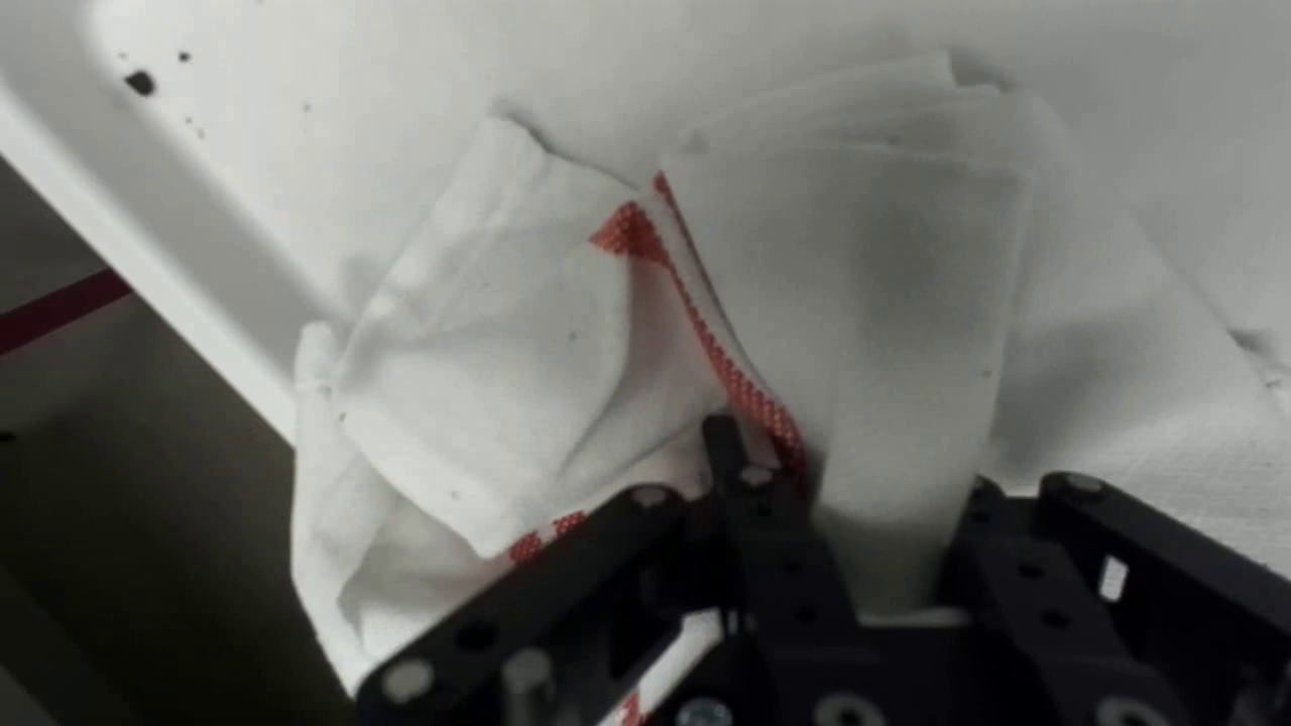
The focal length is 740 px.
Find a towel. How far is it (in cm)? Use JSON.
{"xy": [875, 278], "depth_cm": 13.0}
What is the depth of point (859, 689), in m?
0.074
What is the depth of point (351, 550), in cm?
17.0
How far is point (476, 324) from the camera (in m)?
0.163
